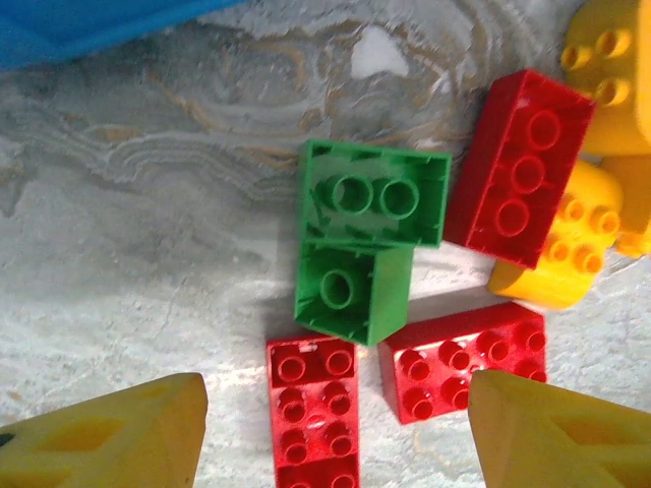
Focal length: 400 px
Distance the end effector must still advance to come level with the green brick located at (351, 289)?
4.4 centimetres.
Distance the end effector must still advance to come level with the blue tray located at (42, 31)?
3.3 centimetres.
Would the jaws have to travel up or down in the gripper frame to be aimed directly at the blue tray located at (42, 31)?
Up.
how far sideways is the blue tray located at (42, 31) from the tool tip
Left 6.7 centimetres.
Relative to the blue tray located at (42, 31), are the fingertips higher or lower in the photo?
Lower.
